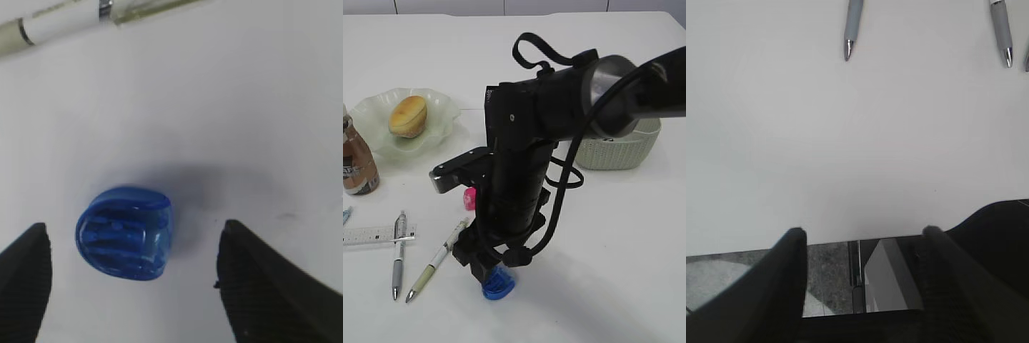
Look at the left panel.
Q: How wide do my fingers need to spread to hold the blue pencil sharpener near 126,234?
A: 4.0 cm
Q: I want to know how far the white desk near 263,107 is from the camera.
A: 14.5 cm
